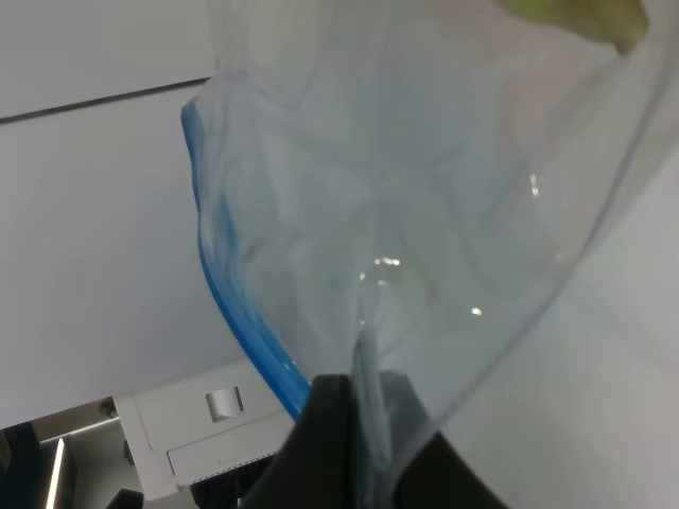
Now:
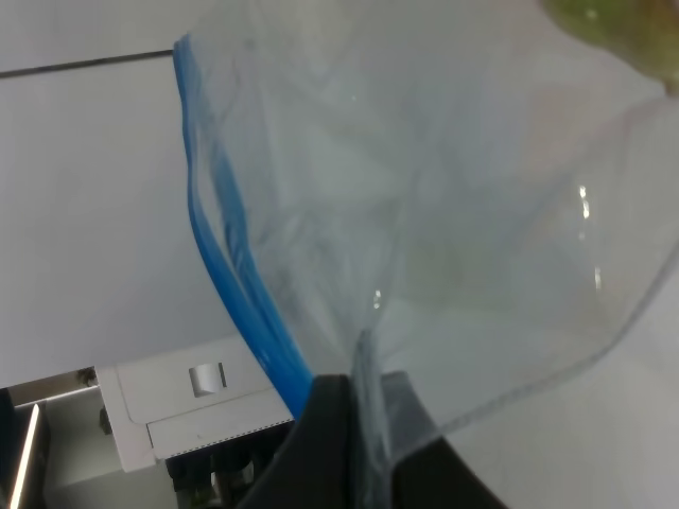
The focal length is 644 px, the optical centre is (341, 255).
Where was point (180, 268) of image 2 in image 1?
[188, 296]
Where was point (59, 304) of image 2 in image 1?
[73, 339]
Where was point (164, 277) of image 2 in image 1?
[173, 306]
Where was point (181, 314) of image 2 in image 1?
[192, 341]
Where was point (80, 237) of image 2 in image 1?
[89, 271]
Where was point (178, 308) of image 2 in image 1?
[188, 335]
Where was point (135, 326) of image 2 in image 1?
[147, 355]
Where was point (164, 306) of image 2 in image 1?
[175, 335]
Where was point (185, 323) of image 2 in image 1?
[196, 350]
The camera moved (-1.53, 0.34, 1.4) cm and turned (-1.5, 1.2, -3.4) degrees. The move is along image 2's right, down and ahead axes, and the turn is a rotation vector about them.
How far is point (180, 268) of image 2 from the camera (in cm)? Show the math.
Same point in image 1: (188, 296)
Lens distortion: small
Corrected for the turn = (188, 296) rotated by (1.5, -1.2, 3.4) degrees = (172, 270)
Shift in x = 172 - 180 = -8 px, too small to triangulate
Depth ~ 89.6 cm
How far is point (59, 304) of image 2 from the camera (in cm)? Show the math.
Same point in image 1: (73, 339)
Lens distortion: small
Corrected for the turn = (73, 339) rotated by (1.5, -1.2, 3.4) degrees = (54, 306)
Shift in x = 54 - 59 = -5 px, too small to triangulate
Depth ~ 88.7 cm
